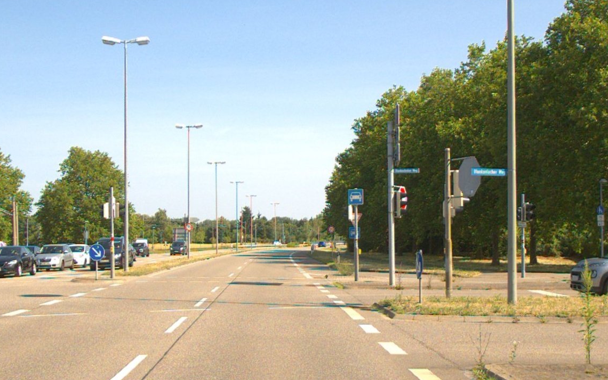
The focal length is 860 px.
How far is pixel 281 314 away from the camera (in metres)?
18.5

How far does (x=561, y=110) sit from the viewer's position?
148 feet

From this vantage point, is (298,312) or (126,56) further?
(126,56)

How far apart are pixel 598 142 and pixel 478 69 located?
19.0 m

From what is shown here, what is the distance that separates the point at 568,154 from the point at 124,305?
3066 centimetres

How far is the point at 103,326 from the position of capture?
51.6 ft

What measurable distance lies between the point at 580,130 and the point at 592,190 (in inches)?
119

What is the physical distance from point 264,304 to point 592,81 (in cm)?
2823

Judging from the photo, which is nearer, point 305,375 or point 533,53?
point 305,375

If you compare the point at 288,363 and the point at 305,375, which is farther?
the point at 288,363

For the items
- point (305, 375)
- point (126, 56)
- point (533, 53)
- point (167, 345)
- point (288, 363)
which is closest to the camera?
point (305, 375)

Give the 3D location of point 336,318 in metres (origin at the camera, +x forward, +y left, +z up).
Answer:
(17.64, -0.67, -2.52)

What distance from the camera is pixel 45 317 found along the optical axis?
684 inches

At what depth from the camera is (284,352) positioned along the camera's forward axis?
12401mm

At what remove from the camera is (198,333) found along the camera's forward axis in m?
14.6

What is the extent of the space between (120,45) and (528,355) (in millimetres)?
30916

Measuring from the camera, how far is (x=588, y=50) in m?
47.7

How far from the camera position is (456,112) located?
2448 inches

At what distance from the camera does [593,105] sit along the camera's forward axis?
139ft

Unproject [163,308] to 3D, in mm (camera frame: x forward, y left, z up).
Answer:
(19851, 3270, -2627)

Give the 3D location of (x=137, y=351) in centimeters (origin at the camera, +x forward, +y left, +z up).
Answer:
(1209, 237, -219)

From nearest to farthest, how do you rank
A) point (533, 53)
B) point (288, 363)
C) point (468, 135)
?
point (288, 363)
point (533, 53)
point (468, 135)

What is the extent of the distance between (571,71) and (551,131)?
5168mm
